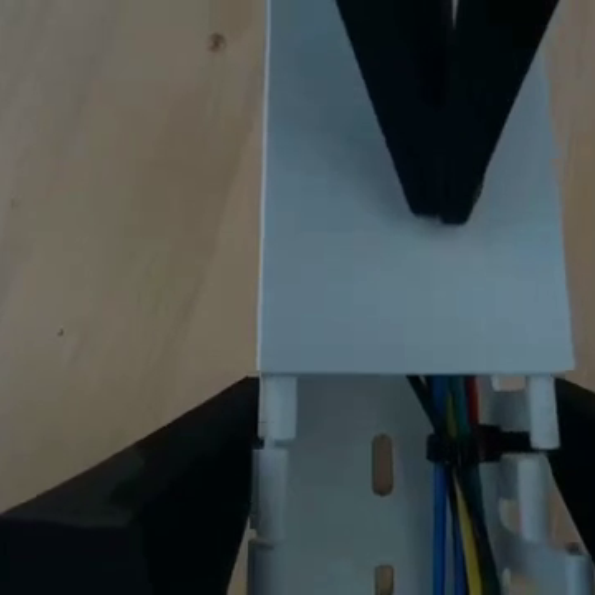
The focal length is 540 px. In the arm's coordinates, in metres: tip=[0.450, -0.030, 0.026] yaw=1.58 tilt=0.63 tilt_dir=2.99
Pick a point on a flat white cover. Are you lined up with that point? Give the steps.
Flat white cover: at (412, 281)
Going straight down, the gripper lands at: (407, 396)
Offset right in the image ~ -0.005 m
Offset up in the image ~ 0.013 m
Image right, in the arm's axes = (cos(yaw), sin(yaw)) = (cos(1.58), sin(1.58)) = (-0.009, 1.000)
Image up, in the arm's axes = (-sin(yaw), cos(yaw)) = (-1.000, -0.009)
Move = offset right * image right + offset up * image up = -0.005 * (-0.009, 1.000) + 0.013 * (-1.000, -0.009) = (-0.013, -0.005) m
New position = tip + move = (0.450, -0.030) + (-0.013, -0.005) = (0.437, -0.035) m
Distance to move = sqrt((-0.013)**2 + (-0.005)**2) = 0.014 m
Lined up (within 0.02 m)? 0.014 < 0.02, so yes
